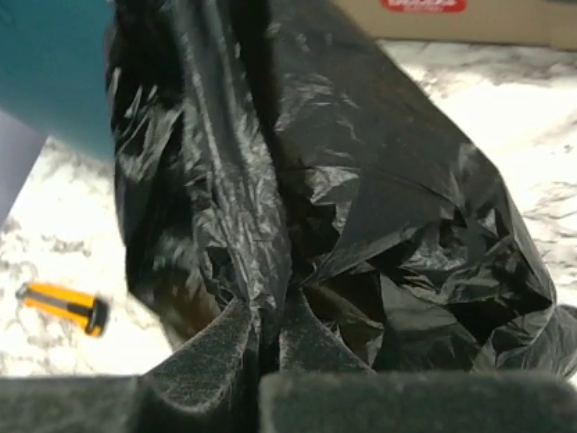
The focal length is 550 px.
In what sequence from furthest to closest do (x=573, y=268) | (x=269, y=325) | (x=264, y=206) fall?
(x=573, y=268) → (x=264, y=206) → (x=269, y=325)

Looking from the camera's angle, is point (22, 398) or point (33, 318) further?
point (33, 318)

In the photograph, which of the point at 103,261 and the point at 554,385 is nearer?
the point at 554,385

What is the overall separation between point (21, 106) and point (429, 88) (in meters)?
0.382

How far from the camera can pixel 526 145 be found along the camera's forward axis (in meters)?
0.445

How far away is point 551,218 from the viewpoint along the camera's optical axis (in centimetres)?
41.4

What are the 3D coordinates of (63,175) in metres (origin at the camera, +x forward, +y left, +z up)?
(0.705, 0.291, 0.053)

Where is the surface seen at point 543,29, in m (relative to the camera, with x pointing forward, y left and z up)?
(0.443, -0.211, 0.155)

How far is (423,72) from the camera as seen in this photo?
518 millimetres

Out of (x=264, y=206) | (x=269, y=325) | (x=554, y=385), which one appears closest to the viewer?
(x=554, y=385)

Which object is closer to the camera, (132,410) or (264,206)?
(132,410)

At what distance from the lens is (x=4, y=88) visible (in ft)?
1.556

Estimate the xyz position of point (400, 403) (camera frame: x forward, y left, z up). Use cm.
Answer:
(3.3, -0.7, -1.1)

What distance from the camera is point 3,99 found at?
0.494 metres

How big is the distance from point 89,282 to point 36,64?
251 mm

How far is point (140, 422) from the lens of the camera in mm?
39

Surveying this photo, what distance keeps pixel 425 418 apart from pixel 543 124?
0.469m

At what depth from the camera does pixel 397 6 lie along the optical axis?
48.4 cm

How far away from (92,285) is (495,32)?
48.3 centimetres

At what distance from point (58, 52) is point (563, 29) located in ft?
1.372

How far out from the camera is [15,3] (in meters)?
0.412

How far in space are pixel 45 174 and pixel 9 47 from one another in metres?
0.316

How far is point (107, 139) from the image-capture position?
1.884ft
